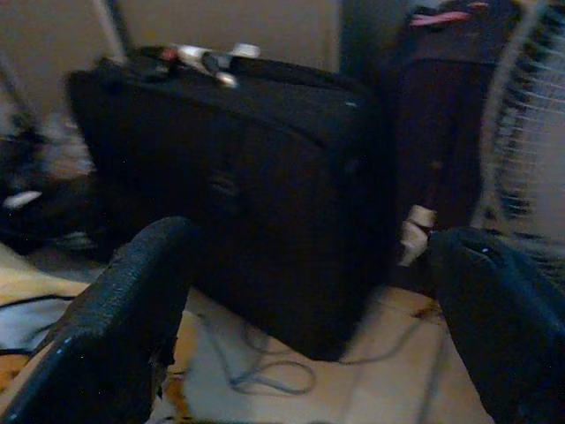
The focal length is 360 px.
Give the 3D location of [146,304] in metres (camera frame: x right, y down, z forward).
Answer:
(-0.026, 0.017, 0.067)

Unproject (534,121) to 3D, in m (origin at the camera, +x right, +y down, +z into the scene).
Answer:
(0.224, -0.081, 0.322)

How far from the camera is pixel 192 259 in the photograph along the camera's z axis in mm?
89

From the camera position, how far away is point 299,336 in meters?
0.790

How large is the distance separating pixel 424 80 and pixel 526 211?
0.966 feet

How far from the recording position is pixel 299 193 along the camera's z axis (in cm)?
52.5

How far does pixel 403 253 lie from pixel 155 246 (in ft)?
2.568

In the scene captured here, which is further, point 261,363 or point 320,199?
point 261,363

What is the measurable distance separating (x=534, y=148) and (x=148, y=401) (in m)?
0.380

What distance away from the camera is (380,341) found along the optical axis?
85.4 cm

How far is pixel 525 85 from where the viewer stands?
312 mm

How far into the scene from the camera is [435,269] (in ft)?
0.312

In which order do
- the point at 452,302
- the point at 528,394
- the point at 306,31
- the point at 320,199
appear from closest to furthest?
the point at 528,394, the point at 452,302, the point at 320,199, the point at 306,31

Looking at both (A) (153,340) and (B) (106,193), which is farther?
(B) (106,193)

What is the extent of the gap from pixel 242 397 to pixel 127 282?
33.05 inches

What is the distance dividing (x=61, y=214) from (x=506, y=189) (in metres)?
1.017

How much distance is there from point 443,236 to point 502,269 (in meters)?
0.022

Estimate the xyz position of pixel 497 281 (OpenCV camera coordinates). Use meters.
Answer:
(0.042, 0.014, 0.071)

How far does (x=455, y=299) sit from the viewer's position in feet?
0.273

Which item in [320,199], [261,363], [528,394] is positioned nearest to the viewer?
[528,394]

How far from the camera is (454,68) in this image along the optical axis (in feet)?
1.774

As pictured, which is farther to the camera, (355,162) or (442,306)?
(355,162)

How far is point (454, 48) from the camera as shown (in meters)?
0.573
